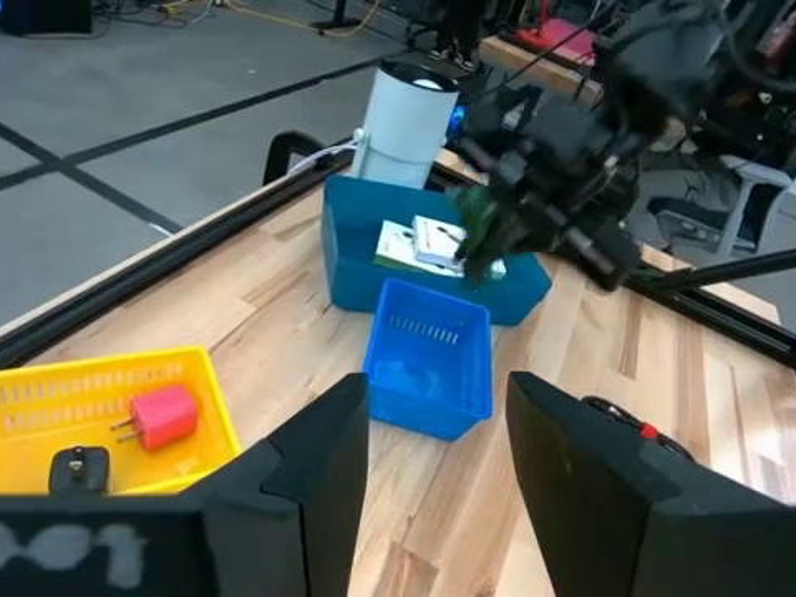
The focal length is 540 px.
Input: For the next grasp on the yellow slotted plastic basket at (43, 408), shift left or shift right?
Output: left
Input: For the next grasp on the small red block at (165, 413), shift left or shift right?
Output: left
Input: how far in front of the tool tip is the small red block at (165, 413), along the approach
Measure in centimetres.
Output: 23.8 centimetres
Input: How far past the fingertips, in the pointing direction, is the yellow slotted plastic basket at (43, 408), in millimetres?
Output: 228 millimetres
